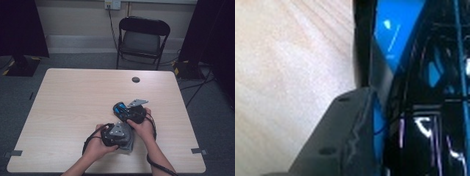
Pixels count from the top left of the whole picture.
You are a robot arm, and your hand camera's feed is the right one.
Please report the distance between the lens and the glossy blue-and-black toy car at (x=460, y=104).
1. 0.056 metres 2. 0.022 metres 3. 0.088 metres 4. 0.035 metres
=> 3. 0.088 metres
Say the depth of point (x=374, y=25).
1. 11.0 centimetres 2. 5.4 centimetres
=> 1. 11.0 centimetres
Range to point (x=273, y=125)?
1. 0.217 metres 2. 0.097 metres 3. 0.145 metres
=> 3. 0.145 metres
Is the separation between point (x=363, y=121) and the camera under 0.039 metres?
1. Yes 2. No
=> 2. No
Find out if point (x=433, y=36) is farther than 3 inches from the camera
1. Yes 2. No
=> 1. Yes
